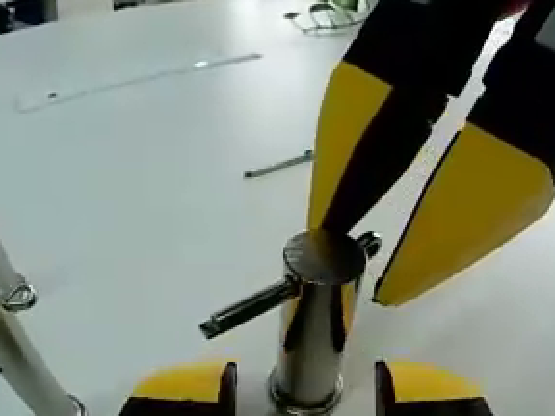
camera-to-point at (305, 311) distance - 9.2 centimeters.
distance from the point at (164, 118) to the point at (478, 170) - 27.8 centimeters.
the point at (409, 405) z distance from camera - 8.2 centimeters.
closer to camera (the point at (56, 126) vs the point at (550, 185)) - The point at (550, 185).
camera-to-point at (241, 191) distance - 23.0 centimeters.
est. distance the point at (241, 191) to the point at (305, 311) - 14.4 centimeters.
